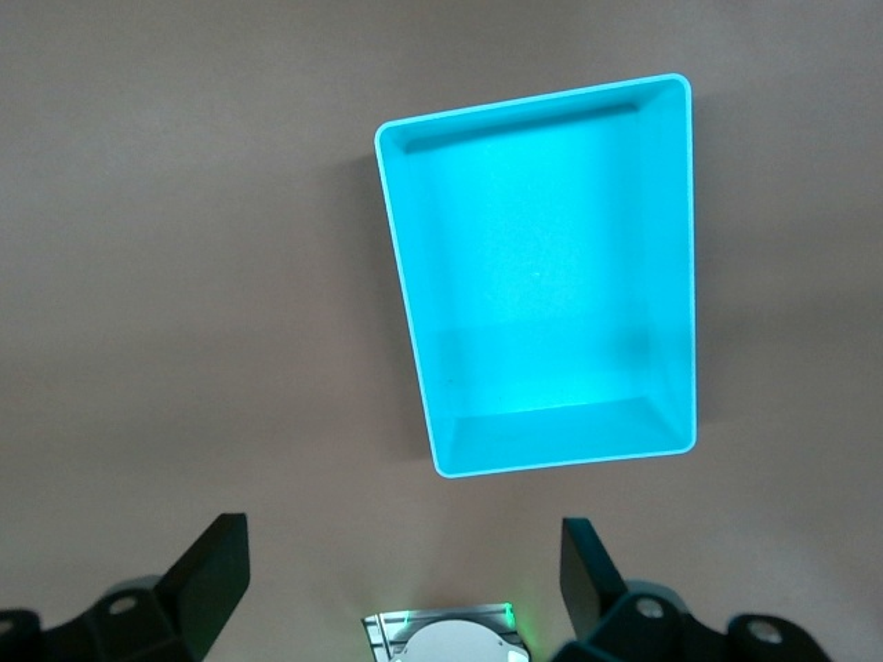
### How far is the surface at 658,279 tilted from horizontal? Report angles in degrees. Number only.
86

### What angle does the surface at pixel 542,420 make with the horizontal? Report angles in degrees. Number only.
88

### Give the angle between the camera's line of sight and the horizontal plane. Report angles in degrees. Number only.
72

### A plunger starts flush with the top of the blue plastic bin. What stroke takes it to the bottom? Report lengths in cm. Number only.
9.9

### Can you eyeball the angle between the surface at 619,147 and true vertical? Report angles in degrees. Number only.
89

